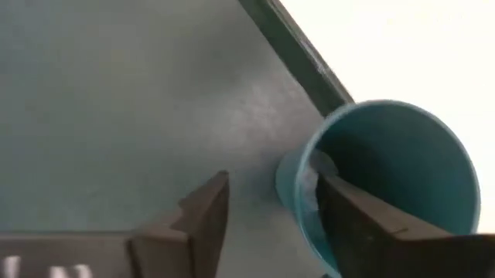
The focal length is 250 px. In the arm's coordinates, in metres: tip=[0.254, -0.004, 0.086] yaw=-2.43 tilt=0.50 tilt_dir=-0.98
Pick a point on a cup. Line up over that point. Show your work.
Cup: pixel (396, 151)
Spot straight below the gripper: (255, 180)
Gap right in the image ≈ 0.076 m
Gap up in the image ≈ 0.018 m
Image right, in the arm's axes = (cos(yaw), sin(yaw)) = (cos(-2.43), sin(-2.43)) = (-0.757, -0.653)
Image up, in the arm's axes = (-sin(yaw), cos(yaw)) = (0.653, -0.757)
Move = gap right * image right + gap up * image up = 0.076 * (-0.757, -0.653) + 0.018 * (0.653, -0.757) = (-0.046, -0.063) m
Goal = tip + move = (0.254, -0.004) + (-0.046, -0.063) = (0.208, -0.067) m
Length of the move = sqrt((-0.046)^2 + (-0.063)^2) = 0.078 m
Lined up already (within 0.02 m)? 0.078 >= 0.02, so no
